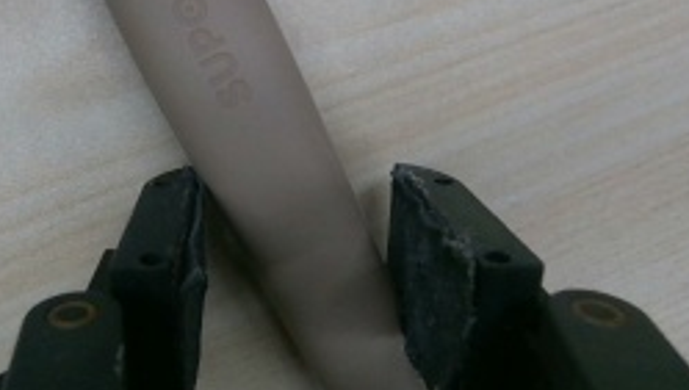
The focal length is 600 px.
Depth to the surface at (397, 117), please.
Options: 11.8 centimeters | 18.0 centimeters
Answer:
11.8 centimeters
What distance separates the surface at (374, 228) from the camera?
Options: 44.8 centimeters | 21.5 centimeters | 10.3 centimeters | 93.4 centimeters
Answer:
10.3 centimeters
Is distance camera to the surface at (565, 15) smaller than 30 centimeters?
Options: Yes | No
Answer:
Yes
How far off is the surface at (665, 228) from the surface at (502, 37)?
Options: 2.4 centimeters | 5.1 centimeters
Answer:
5.1 centimeters
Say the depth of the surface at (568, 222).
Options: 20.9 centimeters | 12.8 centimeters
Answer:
12.8 centimeters
